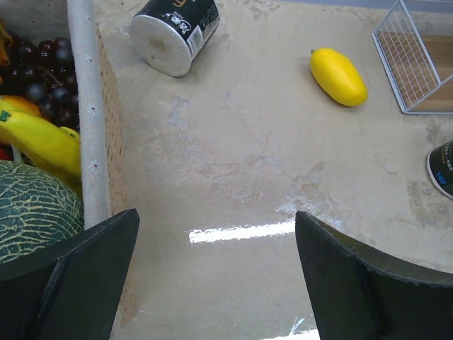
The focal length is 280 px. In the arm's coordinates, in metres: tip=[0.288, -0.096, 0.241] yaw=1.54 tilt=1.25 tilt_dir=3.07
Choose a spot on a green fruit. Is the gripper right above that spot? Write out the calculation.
Green fruit: at (41, 212)
Spot straight below the gripper: (195, 259)
Offset right in the image: about -0.105 m
Offset up in the image: about 0.007 m
Image right, in the arm's axes = (cos(yaw), sin(yaw)) = (cos(1.54), sin(1.54)) = (0.031, 1.000)
Image up, in the arm's axes = (-sin(yaw), cos(yaw)) = (-1.000, 0.031)
Move = offset right * image right + offset up * image up = -0.105 * (0.031, 1.000) + 0.007 * (-1.000, 0.031) = (-0.010, -0.105) m
Goal = tip + move = (0.288, -0.096) + (-0.010, -0.105) = (0.278, -0.201) m
Distance to move = sqrt((-0.010)^2 + (-0.105)^2) = 0.105 m
Lined up (within 0.02 m)? 0.105 >= 0.02, so no
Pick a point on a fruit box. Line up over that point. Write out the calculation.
Fruit box: at (39, 20)
Spot straight below the gripper: (195, 259)
Offset right in the image: about -0.197 m
Offset up in the image: about 0.244 m
Image right, in the arm's axes = (cos(yaw), sin(yaw)) = (cos(1.54), sin(1.54)) = (0.031, 1.000)
Image up, in the arm's axes = (-sin(yaw), cos(yaw)) = (-1.000, 0.031)
Move = offset right * image right + offset up * image up = -0.197 * (0.031, 1.000) + 0.244 * (-1.000, 0.031) = (-0.250, -0.189) m
Goal = tip + move = (0.288, -0.096) + (-0.250, -0.189) = (0.038, -0.285) m
Distance to move = sqrt((-0.250)^2 + (-0.189)^2) = 0.313 m
Lined up already (within 0.02 m)? 0.313 >= 0.02, so no
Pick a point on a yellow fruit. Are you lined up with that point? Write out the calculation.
Yellow fruit: at (334, 72)
Spot straight below the gripper: (195, 259)
Offset right in the image: about 0.208 m
Offset up in the image: about 0.292 m
Image right, in the arm's axes = (cos(yaw), sin(yaw)) = (cos(1.54), sin(1.54)) = (0.031, 1.000)
Image up, in the arm's axes = (-sin(yaw), cos(yaw)) = (-1.000, 0.031)
Move = offset right * image right + offset up * image up = 0.208 * (0.031, 1.000) + 0.292 * (-1.000, 0.031) = (-0.286, 0.217) m
Goal = tip + move = (0.288, -0.096) + (-0.286, 0.217) = (0.002, 0.121) m
Distance to move = sqrt((-0.286)^2 + 0.217^2) = 0.359 m
Lined up (within 0.02 m)? 0.359 >= 0.02, so no
